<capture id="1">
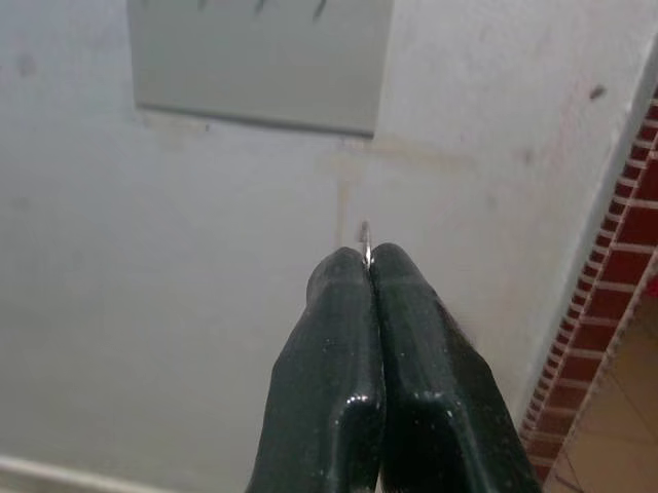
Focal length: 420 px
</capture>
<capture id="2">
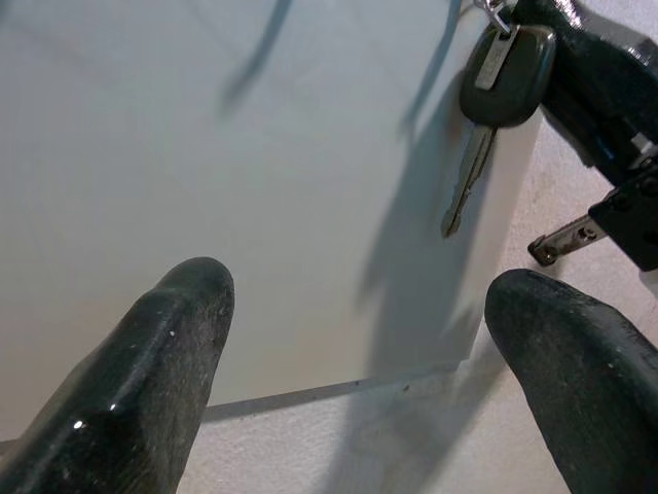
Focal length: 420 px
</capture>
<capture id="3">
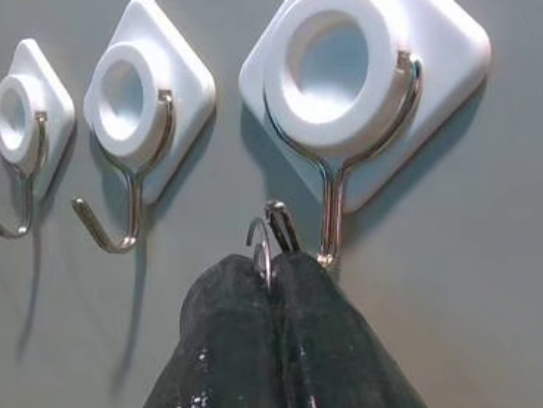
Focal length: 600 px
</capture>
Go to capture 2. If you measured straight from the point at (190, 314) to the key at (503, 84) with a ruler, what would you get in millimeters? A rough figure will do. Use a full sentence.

From the point at (190, 314) to the key at (503, 84) it is 136 mm.

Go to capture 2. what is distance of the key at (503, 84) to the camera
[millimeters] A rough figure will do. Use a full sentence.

The photo places the key at (503, 84) at a depth of 151 mm.

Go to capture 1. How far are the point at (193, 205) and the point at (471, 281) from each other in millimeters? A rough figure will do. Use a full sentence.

The distance of the point at (193, 205) from the point at (471, 281) is about 389 mm.

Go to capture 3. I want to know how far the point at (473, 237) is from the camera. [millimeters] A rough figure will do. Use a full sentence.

As far as I can tell, the point at (473, 237) is 111 mm from the camera.

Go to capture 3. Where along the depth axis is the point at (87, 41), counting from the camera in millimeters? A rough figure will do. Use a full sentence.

In camera coordinates, the point at (87, 41) has a depth of 188 mm.

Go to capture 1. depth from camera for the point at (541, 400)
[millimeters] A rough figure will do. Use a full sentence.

The camera is separated from the point at (541, 400) by 581 mm.

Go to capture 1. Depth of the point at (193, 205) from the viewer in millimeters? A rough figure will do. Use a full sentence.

Along the camera's viewing axis, the point at (193, 205) is 572 mm out.

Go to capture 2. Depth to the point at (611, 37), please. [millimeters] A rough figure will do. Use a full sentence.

The distance between the camera and the point at (611, 37) comes out to 142 mm.

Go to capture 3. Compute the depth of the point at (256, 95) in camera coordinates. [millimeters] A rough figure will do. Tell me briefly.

The point at (256, 95) sits 136 mm from the camera.

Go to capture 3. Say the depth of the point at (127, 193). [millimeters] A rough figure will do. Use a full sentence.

Relative to the camera, the point at (127, 193) sits at a depth of 170 mm.

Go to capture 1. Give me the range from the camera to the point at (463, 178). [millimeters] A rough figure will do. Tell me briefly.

The point at (463, 178) is at a depth of 499 mm.

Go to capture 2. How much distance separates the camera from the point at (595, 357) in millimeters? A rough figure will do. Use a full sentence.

The camera sees the point at (595, 357) at a depth of 67 mm.

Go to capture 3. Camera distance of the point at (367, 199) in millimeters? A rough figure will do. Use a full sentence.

In camera coordinates, the point at (367, 199) has a depth of 123 mm.

